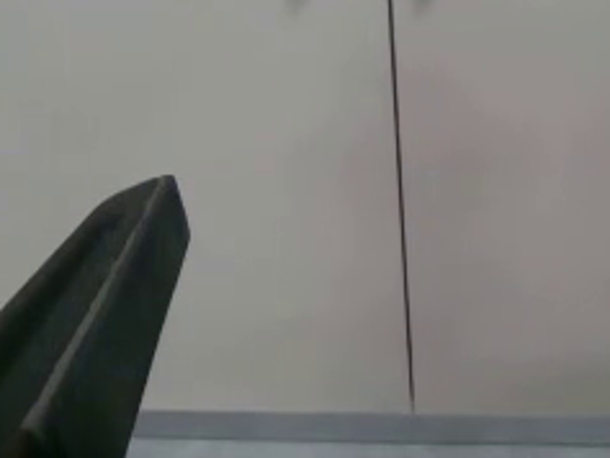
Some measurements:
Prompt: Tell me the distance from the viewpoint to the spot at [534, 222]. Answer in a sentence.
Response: In this image, the depth of the spot at [534, 222] is roughly 573 mm.

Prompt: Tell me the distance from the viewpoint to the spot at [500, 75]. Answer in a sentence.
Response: In this image, the depth of the spot at [500, 75] is roughly 505 mm.

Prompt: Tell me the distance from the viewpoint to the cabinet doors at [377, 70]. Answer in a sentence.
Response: In this image, the depth of the cabinet doors at [377, 70] is roughly 517 mm.

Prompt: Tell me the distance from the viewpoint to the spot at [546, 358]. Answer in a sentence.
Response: In this image, the depth of the spot at [546, 358] is roughly 660 mm.

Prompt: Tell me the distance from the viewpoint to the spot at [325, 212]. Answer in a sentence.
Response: In this image, the depth of the spot at [325, 212] is roughly 595 mm.

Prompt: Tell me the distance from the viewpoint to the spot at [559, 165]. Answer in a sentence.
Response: In this image, the depth of the spot at [559, 165] is roughly 539 mm.

